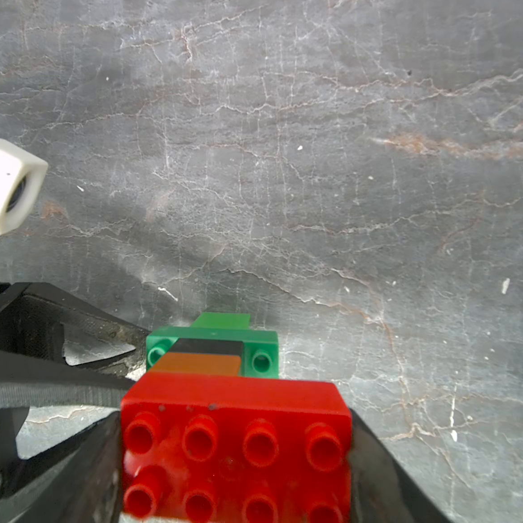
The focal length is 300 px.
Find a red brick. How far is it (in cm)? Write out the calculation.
Location: (235, 400)
Opposite edges: (124, 444), (346, 451)
Apparent size = sqrt((346 - 124)**2 + (451 - 444)**2) = 222 px
True size ~ 5.7 cm
Depth = focal length * true size / apparent size = 300 * 5.7 / 222 = 7.7 cm
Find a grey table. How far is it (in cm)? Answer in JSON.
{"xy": [274, 170], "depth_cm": 19.4}
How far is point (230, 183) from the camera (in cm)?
19.7
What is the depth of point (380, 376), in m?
0.189
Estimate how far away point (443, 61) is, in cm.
18.1
